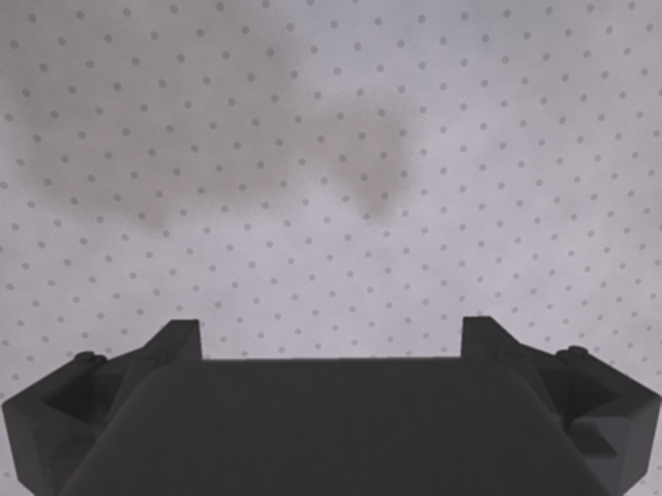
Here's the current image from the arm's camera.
Input: Depth reading at the surface at x=658, y=271? A rough figure will do.
Output: About 9 inches.
Input: Please compute the straight-line distance between the surface at x=611, y=47 and the surface at x=656, y=287. A rough figure will do.
Output: About 5 inches.
Input: the depth at the surface at x=96, y=36? A rough figure will do.
Output: About 7 inches.
Input: What distance separates the surface at x=348, y=319 from the camera? A rough figure will do.
Output: About 9 inches.
Input: camera to the surface at x=247, y=352 distance pls
A rough figure will do.
Output: About 9 inches.
Input: Check: the surface at x=236, y=281 nearer than 20 inches to camera?
Output: Yes.
